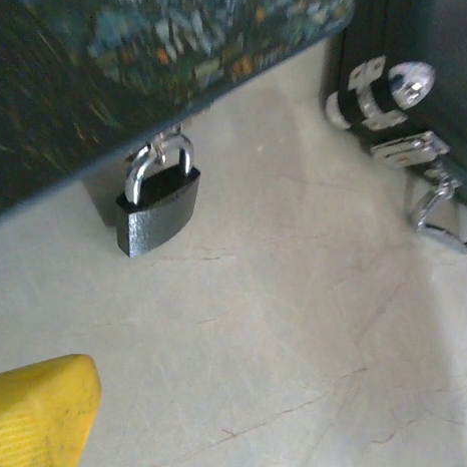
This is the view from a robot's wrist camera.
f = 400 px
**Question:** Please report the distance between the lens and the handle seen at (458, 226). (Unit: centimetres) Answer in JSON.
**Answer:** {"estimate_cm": 34.2}

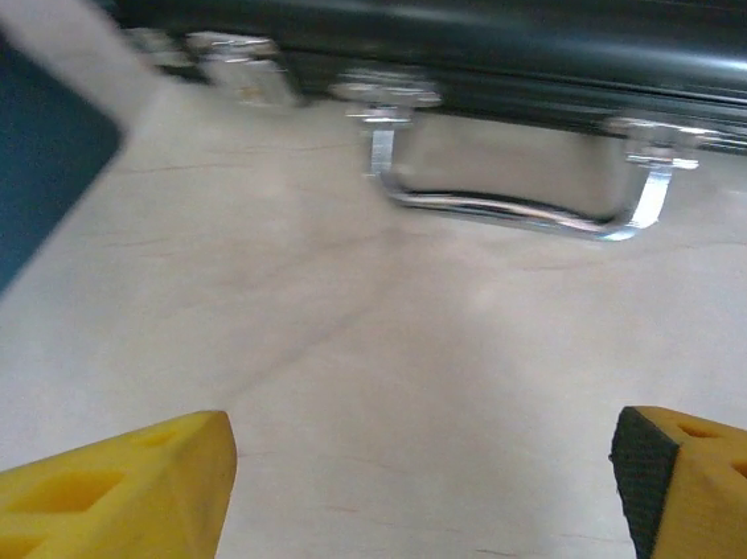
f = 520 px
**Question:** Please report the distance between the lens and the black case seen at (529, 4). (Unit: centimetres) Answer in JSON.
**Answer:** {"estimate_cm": 14.7}

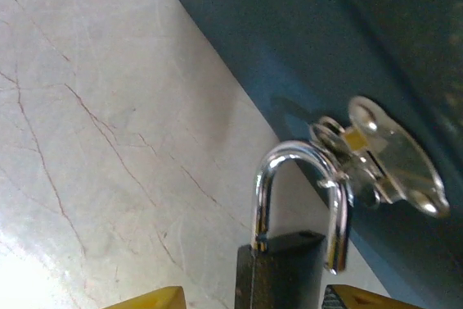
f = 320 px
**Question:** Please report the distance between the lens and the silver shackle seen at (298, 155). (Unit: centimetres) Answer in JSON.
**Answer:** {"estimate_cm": 7.5}

